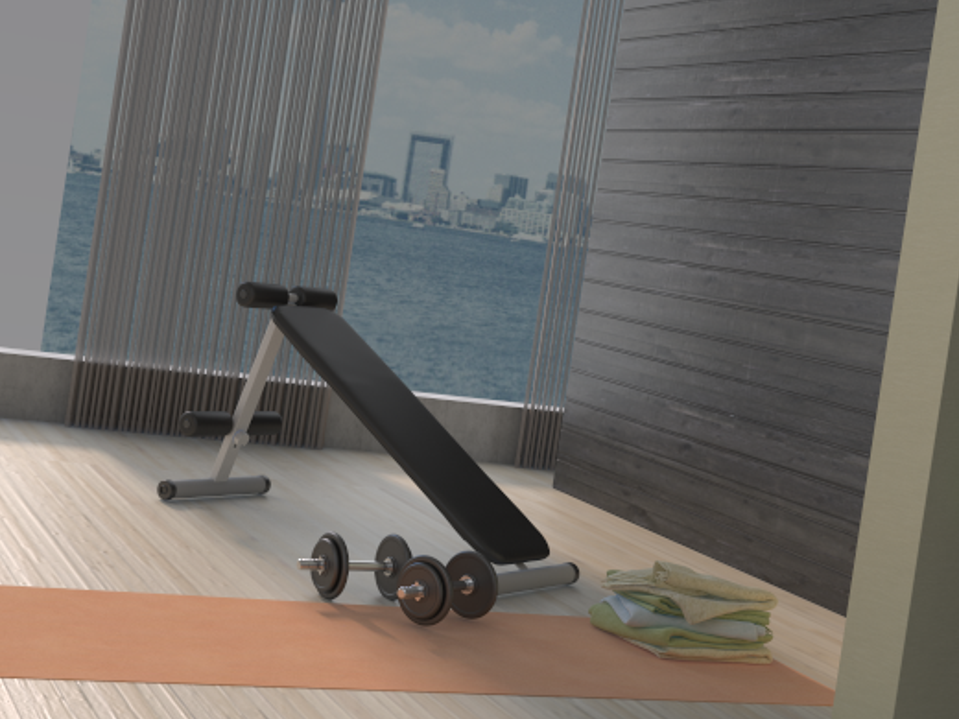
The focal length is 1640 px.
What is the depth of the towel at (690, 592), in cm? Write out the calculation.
Opposite edges: (609, 571), (769, 613)
Real size ≈ 44.2 cm
Apparent size = √((769 - 609)² + (613 - 571)²) = 165 px
Depth = focal length · real size / apparent size = 1640 · 44.2 / 165 = 439.3 cm
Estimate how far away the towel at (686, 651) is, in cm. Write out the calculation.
Opposite edges: (629, 643), (768, 649)
Real size ≈ 37.1 cm
Apparent size = √((768 - 629)² + (649 - 643)²) = 139 px
Depth = focal length · real size / apparent size = 1640 · 37.1 / 139 = 437.7 cm
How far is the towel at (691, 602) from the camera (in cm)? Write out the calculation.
Opposite edges: (605, 578), (769, 620)
Real size ≈ 45.6 cm
Apparent size = √((769 - 605)² + (620 - 578)²) = 169 px
Depth = focal length · real size / apparent size = 1640 · 45.6 / 169 = 442.5 cm
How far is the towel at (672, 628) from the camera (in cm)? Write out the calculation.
Opposite edges: (589, 616), (765, 643)
Real size ≈ 47.5 cm
Apparent size = √((765 - 589)² + (643 - 616)²) = 178 px
Depth = focal length · real size / apparent size = 1640 · 47.5 / 178 = 437.6 cm
